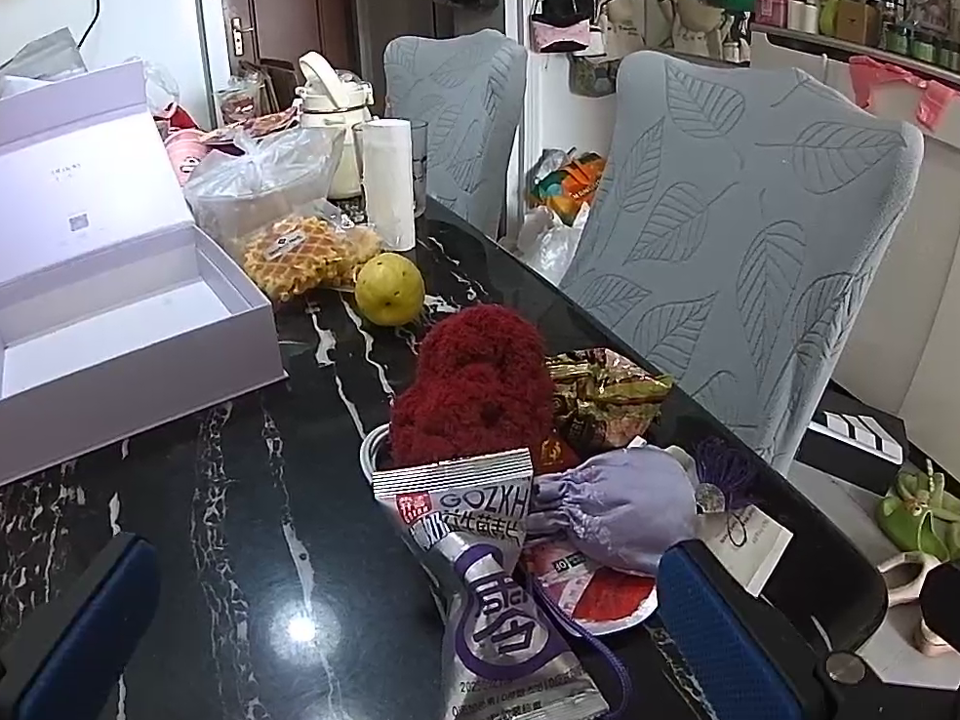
Give an estimate of the distance between the red fuzzy scrunchie at [474, 388] and the open lilac box at [113, 330].
(A) 19 cm (B) 36 cm

(B)

Does the pear at [391, 288] measure less than 7 cm from side to side?
(A) No (B) Yes

(B)

Not the pixel distance, the real one: how far is the pear at [391, 288] from the lavender drawstring pouch at [611, 505]?
(A) 24 cm (B) 14 cm

(A)

Which is farther out, the silver snack packet at [494, 622] or the pear at [391, 288]?
(A) the silver snack packet (B) the pear

(B)

How far does the camera sit from the red fuzzy scrunchie at [474, 388]?
(A) 54 cm (B) 76 cm (C) 27 cm (D) 38 cm

(C)

Estimate depth: the lavender drawstring pouch at [611, 505].
(A) 15 cm (B) 24 cm (C) 5 cm (D) 9 cm

(B)

Depth-wise, which is further back, the open lilac box at [113, 330] or the crowded black marble counter at [230, 486]?
(A) the crowded black marble counter (B) the open lilac box

(B)

